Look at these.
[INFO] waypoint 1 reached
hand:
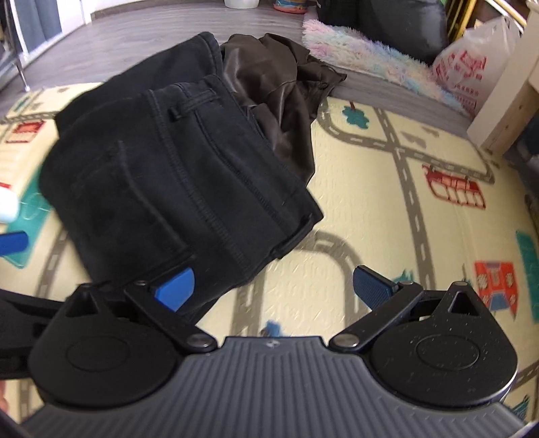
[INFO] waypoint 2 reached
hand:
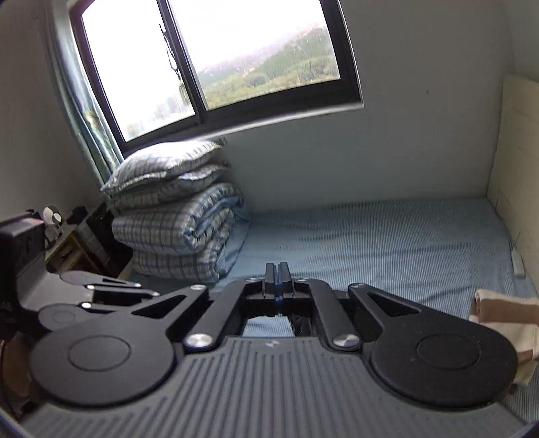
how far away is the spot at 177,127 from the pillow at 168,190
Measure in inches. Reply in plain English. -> Measured point to point, the pillow at 168,190 and the spot at 177,127 are 21.0 inches apart.
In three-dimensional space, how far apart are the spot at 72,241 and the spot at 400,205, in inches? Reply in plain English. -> distance from the spot at 72,241 to the spot at 400,205 is roughly 90.4 inches
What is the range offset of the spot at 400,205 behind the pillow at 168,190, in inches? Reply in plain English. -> Behind the pillow at 168,190, at a greater camera distance, sits the spot at 400,205, by 6.6 inches.
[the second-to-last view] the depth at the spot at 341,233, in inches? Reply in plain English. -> Along the camera's viewing axis, the spot at 341,233 is 12.3 inches out.
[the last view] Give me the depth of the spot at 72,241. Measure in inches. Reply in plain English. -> In camera coordinates, the spot at 72,241 has a depth of 60.3 inches.
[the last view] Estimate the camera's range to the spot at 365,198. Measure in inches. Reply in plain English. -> The estimated depth of the spot at 365,198 from the camera is 45.5 inches.
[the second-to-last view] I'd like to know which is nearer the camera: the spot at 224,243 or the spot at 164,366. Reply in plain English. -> Of the spot at 224,243 and the spot at 164,366, the one in front from the camera's view is the spot at 164,366.
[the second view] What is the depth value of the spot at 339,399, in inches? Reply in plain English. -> The depth of the spot at 339,399 is 1.7 inches.
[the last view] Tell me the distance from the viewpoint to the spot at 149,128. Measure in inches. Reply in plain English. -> Along the camera's viewing axis, the spot at 149,128 is 52.2 inches out.
